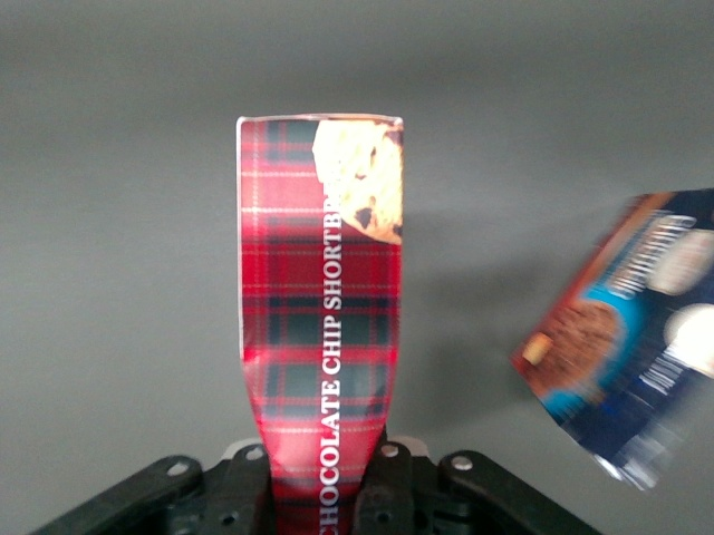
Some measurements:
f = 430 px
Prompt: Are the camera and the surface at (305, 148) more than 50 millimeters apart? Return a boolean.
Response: True

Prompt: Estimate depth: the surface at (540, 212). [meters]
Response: 0.305 meters.

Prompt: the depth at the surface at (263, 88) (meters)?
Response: 0.320 meters.

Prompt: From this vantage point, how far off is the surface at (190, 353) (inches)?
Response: 13.5 inches.

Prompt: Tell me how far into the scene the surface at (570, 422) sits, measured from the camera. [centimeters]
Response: 23.8 centimeters.

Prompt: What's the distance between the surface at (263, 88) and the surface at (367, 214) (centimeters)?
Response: 26.4 centimeters.

